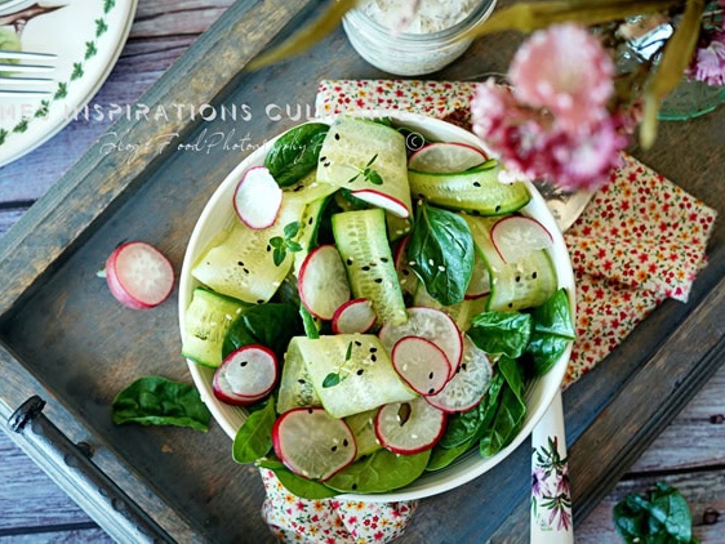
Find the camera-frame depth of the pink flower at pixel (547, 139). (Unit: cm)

51.9 centimeters

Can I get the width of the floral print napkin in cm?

31.3 centimeters

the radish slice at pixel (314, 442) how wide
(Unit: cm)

4.6 centimeters

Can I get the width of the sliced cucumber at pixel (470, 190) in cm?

2.4 centimeters

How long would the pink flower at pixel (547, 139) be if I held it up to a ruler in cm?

6.4 centimeters

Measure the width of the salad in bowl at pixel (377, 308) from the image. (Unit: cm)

21.5 centimeters

